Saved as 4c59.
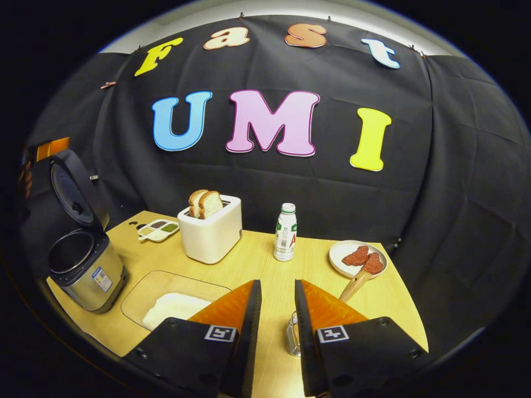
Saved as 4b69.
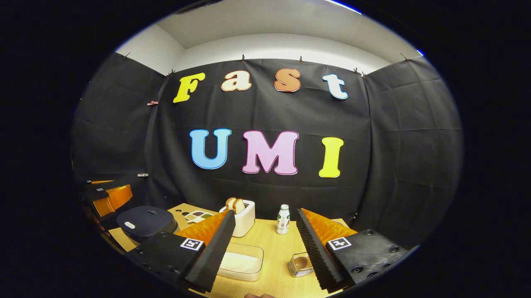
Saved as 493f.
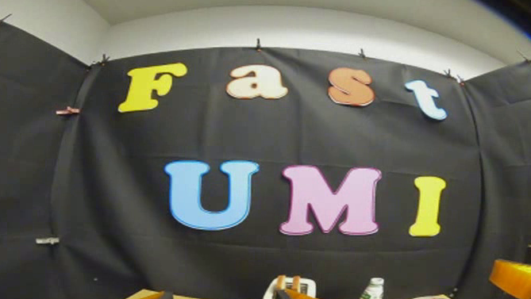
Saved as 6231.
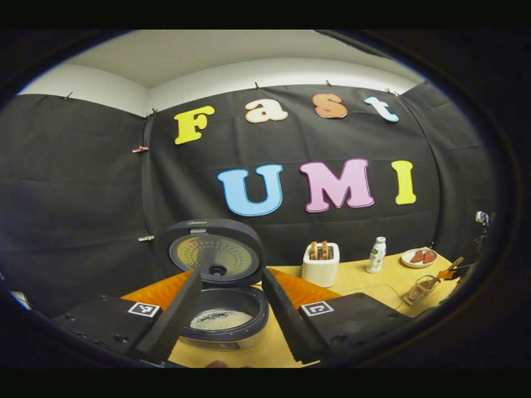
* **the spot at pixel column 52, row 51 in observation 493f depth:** 81.5 cm
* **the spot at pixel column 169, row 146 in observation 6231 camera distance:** 98.4 cm
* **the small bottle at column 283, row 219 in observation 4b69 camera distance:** 55.7 cm
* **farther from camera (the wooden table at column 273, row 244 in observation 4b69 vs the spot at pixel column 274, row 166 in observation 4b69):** The spot at pixel column 274, row 166 in observation 4b69
